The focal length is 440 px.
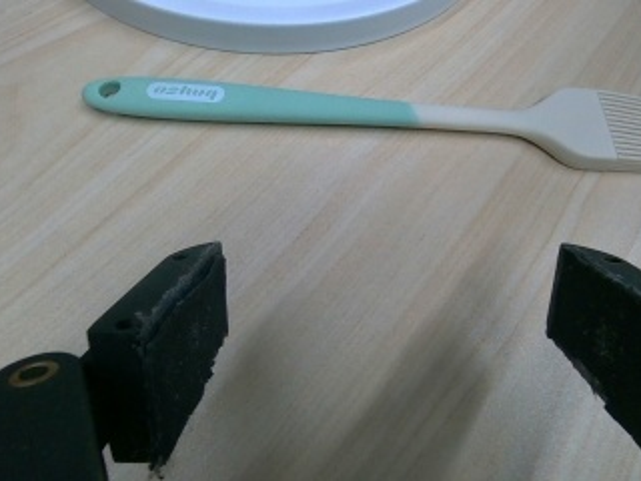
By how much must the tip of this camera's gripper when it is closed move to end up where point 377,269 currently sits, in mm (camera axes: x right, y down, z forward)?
(-1, 1, 14)

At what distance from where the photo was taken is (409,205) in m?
0.136

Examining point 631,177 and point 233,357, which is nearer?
point 233,357

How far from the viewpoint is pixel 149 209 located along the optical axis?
0.134 m

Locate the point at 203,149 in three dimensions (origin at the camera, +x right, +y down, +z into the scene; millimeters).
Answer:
(-38, -29, 143)

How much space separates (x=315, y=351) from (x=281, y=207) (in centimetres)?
4.5

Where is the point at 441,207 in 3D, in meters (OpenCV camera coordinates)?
(0.039, -0.010, 0.136)

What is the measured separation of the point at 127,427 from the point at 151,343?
0.043 ft

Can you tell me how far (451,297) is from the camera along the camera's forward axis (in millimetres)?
124

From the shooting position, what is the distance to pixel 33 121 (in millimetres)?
147

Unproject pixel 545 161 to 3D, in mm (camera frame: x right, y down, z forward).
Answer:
(78, -27, 145)

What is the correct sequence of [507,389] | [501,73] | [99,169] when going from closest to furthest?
[507,389], [99,169], [501,73]

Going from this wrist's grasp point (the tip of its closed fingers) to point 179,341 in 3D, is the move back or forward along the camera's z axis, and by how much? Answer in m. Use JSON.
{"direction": "back", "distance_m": 0.042}

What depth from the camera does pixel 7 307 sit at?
120 millimetres

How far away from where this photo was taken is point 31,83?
15.3cm

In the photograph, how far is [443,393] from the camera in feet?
0.369

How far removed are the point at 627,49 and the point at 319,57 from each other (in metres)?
0.129

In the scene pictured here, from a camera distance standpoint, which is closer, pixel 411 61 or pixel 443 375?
pixel 443 375

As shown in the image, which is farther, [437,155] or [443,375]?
[437,155]

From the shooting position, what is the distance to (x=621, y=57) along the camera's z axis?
16.9 cm

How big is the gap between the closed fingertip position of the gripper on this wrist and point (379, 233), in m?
0.022

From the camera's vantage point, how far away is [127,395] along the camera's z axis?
6.3cm

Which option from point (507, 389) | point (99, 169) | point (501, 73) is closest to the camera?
point (507, 389)

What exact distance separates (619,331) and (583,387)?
0.051m

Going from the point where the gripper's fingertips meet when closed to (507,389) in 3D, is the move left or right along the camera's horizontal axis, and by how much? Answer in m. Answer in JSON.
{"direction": "right", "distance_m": 0.033}

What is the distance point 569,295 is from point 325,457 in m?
0.068

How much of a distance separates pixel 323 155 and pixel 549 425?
10.3cm
